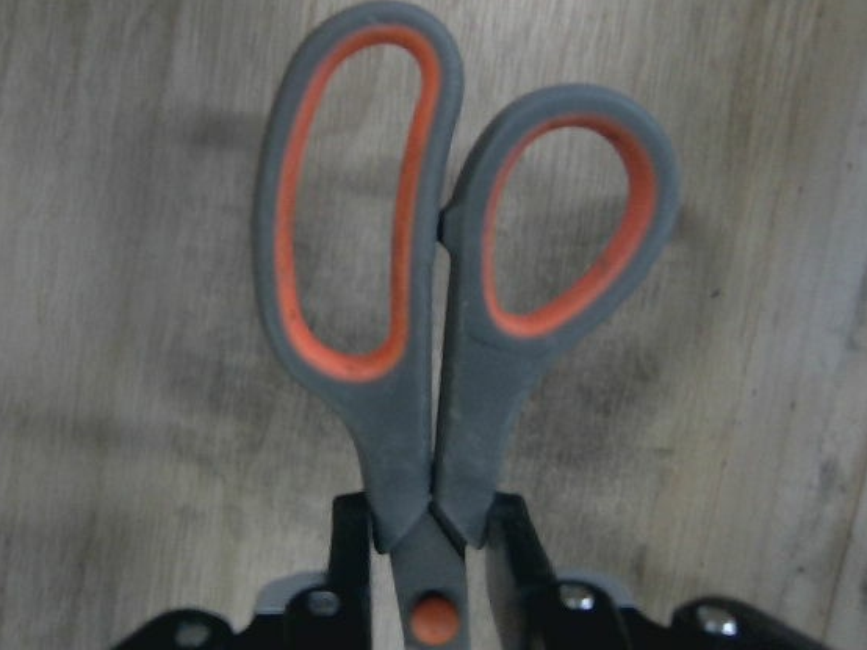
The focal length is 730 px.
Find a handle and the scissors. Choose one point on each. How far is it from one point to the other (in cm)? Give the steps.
Handle: pixel (379, 387), depth ≈ 13.9 cm
Scissors: pixel (428, 494), depth ≈ 14.4 cm
Gap in the image plane ≈ 2.4 cm
Depth gap = 14.4 − 13.9 = 0.5 cm
Distance = √(gap in the image plane² + depth gap²) = √(2.4² + 0.5²) = 2.5 cm
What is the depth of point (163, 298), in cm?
18.6
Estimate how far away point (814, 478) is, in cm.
16.9
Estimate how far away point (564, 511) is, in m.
0.187
